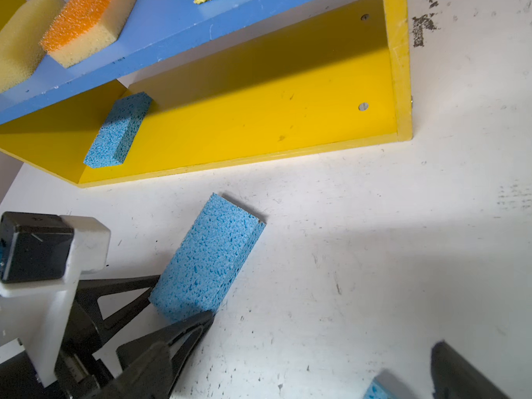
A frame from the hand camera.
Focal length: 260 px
<question>Are the gripper fingertips closer than 10 centimetres to the blue sponge located at column 199, row 275?</question>
<answer>no</answer>
<question>Which direction and how far sideways to align the fingertips with the orange-topped located at column 88, row 25?</question>
<answer>Just about 16.8 centimetres left.</answer>
<question>What vertical correction in the tool frame aligns the tool tip with the orange-topped located at column 88, row 25?</question>
<answer>Jog 11.5 centimetres up.</answer>
